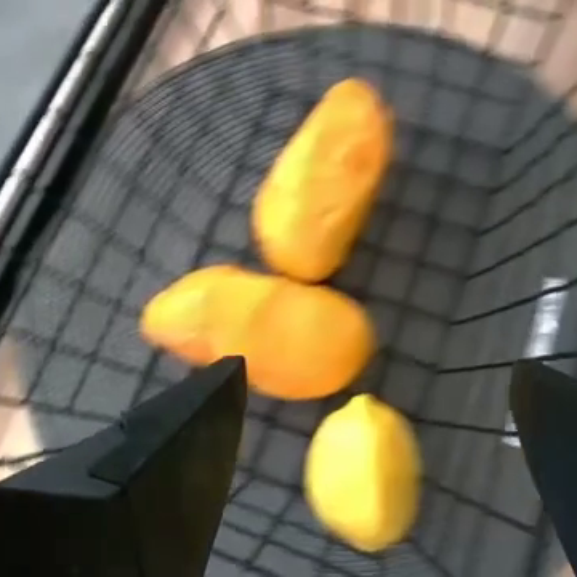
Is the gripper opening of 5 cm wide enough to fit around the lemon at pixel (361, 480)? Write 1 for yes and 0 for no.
0
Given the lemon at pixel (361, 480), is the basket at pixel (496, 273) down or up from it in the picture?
Up
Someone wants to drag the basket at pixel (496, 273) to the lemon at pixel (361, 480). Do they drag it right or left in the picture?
Left
